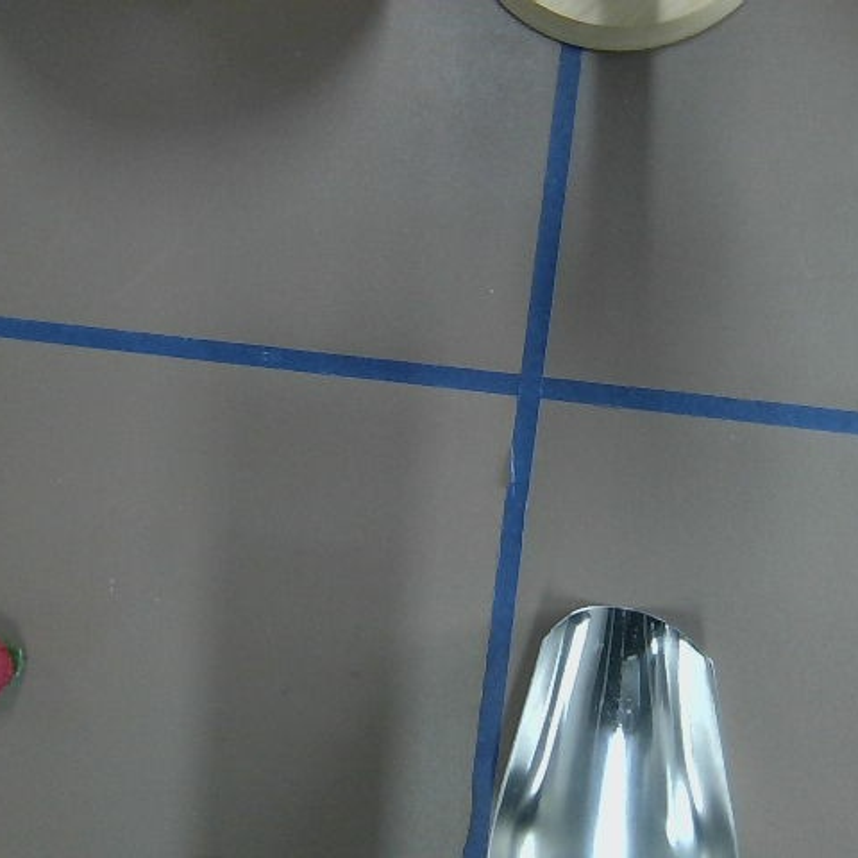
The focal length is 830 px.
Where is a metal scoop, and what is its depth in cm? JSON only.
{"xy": [615, 767], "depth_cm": 34.0}
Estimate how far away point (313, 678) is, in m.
0.37
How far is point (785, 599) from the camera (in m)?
0.36
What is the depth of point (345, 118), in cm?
38.7
